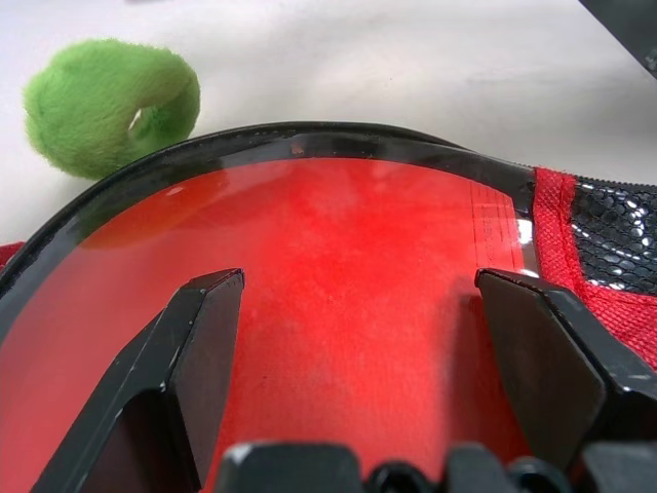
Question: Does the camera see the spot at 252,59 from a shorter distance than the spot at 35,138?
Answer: No.

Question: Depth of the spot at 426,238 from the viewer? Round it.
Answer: About 0.12 m.

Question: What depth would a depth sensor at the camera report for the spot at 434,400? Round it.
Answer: About 0.09 m.

